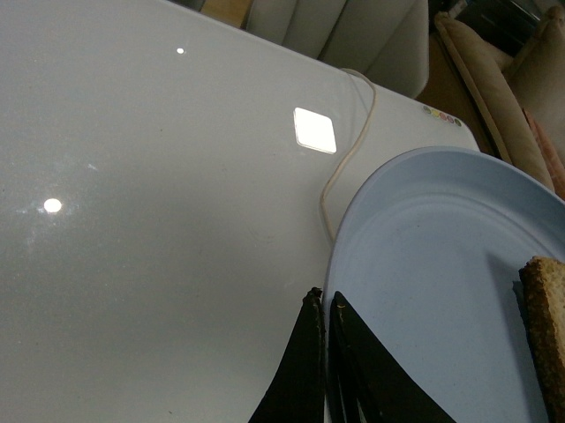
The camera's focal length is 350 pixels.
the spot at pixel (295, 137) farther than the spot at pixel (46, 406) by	279 mm
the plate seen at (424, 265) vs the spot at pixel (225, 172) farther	The spot at pixel (225, 172)
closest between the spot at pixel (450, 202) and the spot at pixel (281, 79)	The spot at pixel (450, 202)
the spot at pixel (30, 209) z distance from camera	323 mm
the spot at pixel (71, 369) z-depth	282 mm
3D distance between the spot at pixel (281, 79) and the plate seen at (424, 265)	527 mm
